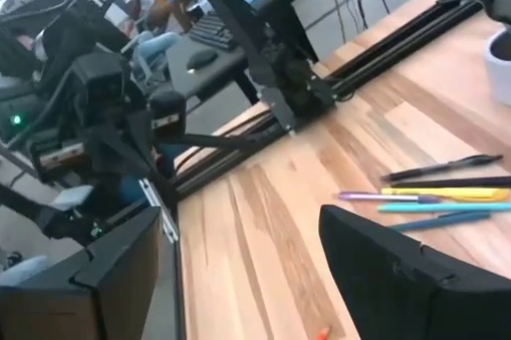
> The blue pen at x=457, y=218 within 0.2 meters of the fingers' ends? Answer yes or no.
no
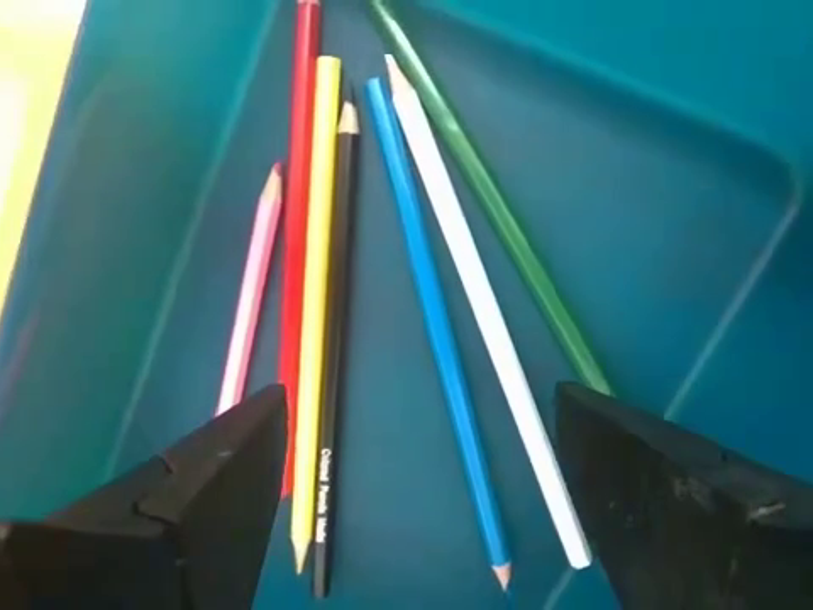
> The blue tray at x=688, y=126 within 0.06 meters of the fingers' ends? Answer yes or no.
no
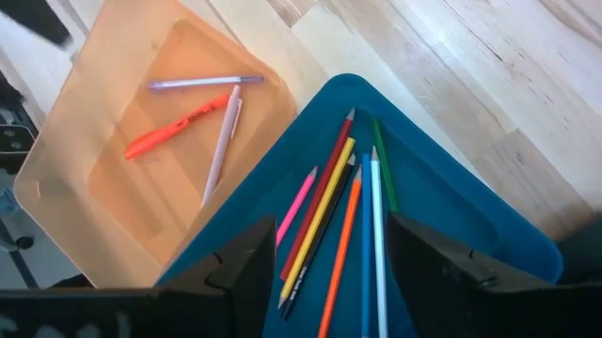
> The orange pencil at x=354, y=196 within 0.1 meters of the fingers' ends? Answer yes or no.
no
